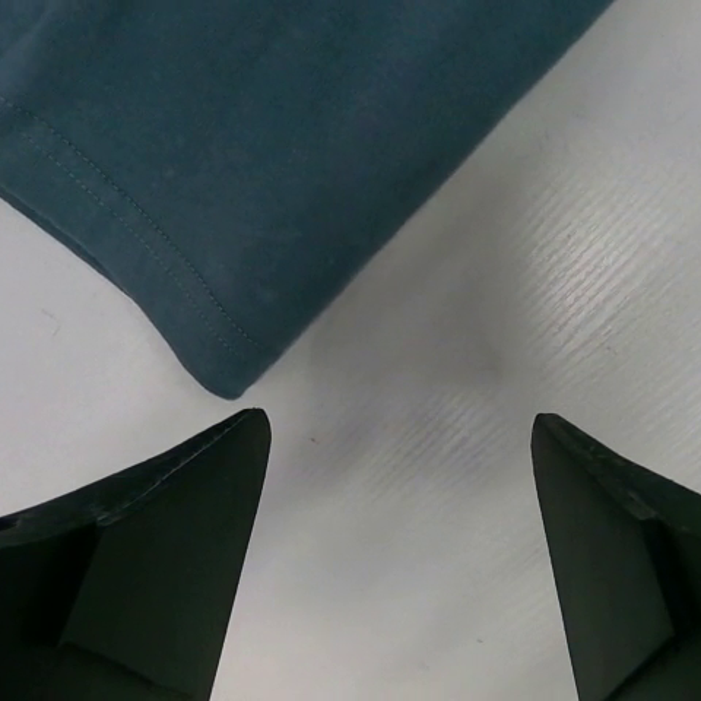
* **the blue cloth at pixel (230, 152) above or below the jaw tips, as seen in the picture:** Above.
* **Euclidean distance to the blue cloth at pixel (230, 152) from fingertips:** 0.09 metres.
